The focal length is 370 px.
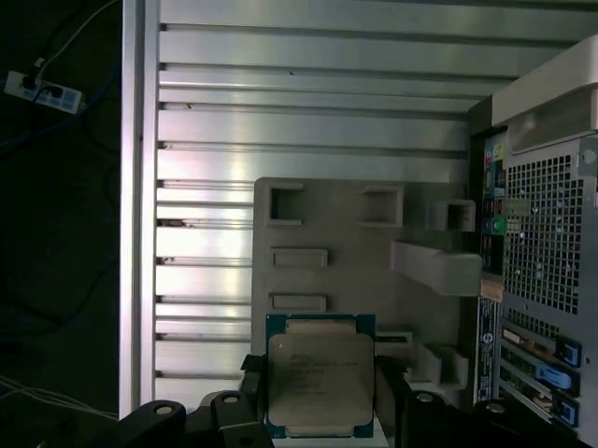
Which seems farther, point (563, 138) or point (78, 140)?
point (78, 140)

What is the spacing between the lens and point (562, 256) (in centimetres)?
25.9

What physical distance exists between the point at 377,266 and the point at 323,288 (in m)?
0.059

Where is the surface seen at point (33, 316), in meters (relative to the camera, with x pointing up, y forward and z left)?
(-0.278, 1.149, 0.836)

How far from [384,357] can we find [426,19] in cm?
36.4

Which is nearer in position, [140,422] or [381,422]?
[140,422]

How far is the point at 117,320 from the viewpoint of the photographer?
1.154 m

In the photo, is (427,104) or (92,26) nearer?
(427,104)

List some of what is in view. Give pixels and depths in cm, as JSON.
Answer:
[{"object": "grey moulded tray", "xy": [355, 234], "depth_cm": 37.3}, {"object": "ribbed silver table", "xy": [308, 122], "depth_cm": 37.4}]

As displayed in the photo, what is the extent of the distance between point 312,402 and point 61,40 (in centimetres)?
138.3

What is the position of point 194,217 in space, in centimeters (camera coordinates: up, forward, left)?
(1.2, 37.5, 10.6)

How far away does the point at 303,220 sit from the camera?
0.371m

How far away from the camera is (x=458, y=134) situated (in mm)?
379

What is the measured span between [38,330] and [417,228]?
1.262m

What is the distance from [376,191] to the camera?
1.130 feet

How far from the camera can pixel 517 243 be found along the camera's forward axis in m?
0.314

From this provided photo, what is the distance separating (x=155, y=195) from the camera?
372 mm

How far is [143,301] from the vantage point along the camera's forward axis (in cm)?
37.5
